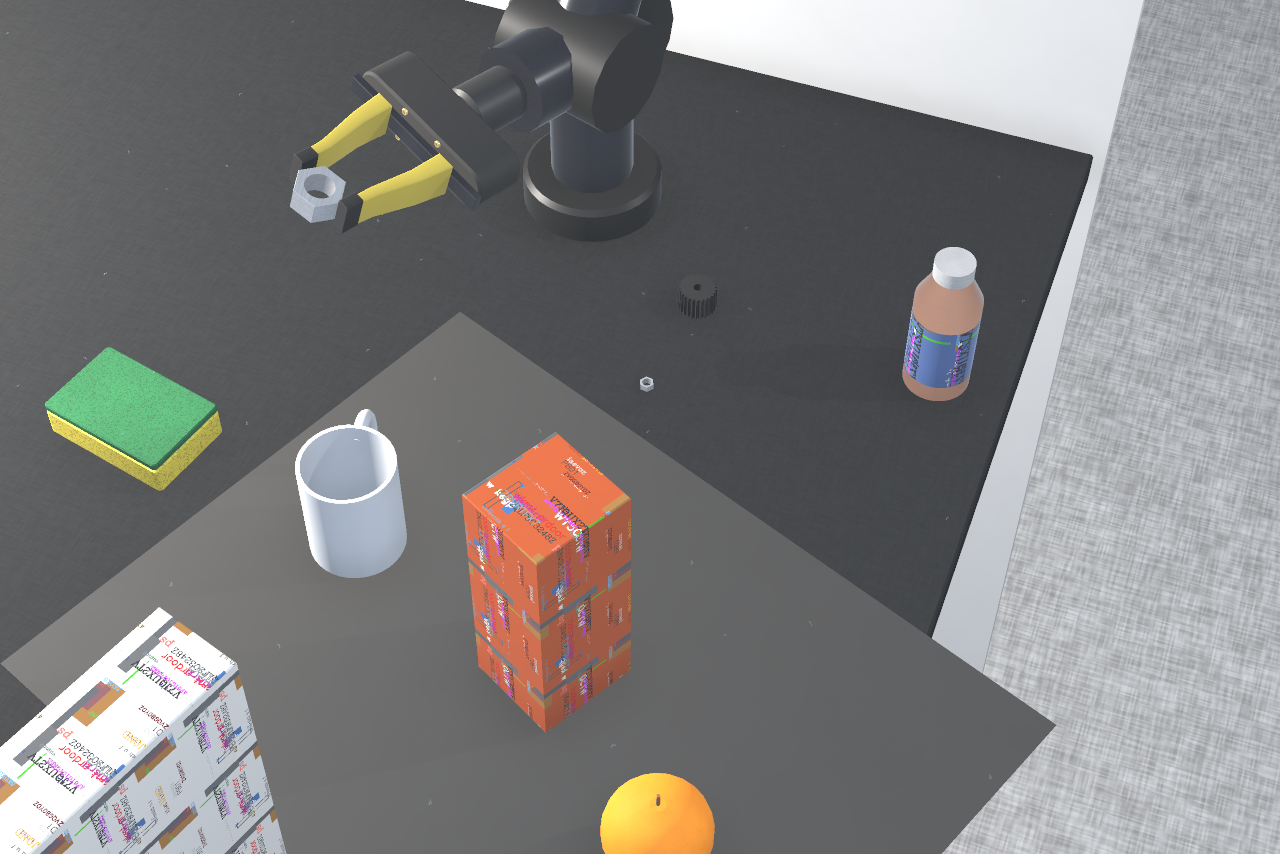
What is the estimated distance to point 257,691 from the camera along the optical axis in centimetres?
138.2

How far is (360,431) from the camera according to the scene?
142.1 centimetres

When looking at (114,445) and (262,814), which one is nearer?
(262,814)

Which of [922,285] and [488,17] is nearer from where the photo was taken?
[922,285]

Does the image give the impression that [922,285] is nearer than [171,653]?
No

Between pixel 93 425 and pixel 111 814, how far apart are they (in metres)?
0.529

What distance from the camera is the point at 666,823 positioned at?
1248 mm

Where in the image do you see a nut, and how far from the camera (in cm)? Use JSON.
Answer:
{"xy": [321, 183], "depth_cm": 138.3}

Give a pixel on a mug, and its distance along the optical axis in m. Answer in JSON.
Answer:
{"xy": [348, 474], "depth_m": 1.457}

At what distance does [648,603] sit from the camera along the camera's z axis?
142.9cm

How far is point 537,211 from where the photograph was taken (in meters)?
1.654

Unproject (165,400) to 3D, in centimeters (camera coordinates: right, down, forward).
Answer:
(-34.6, -1.9, 150.6)

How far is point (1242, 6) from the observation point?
3.221 meters

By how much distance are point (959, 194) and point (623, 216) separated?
0.923 ft

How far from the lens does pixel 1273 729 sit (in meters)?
2.380

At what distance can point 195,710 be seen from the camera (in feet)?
3.388

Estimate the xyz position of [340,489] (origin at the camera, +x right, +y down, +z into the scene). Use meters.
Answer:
(-0.212, 0.044, 1.467)

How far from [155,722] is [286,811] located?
32.1 centimetres

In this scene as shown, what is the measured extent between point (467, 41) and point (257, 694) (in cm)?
68.3
